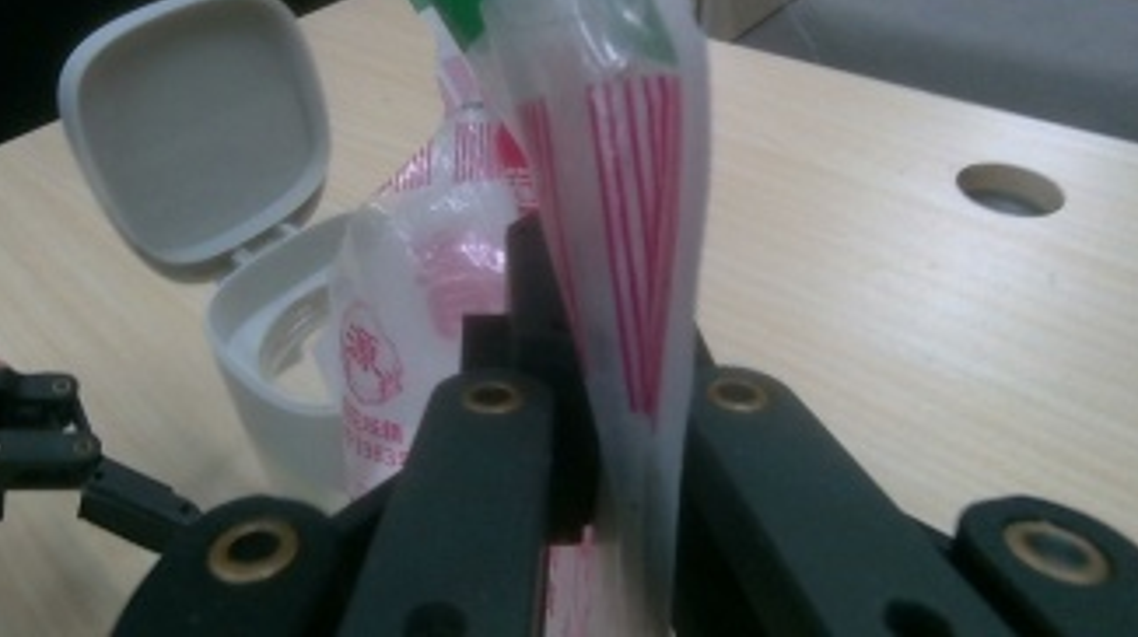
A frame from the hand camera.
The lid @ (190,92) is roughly 7.6cm across.
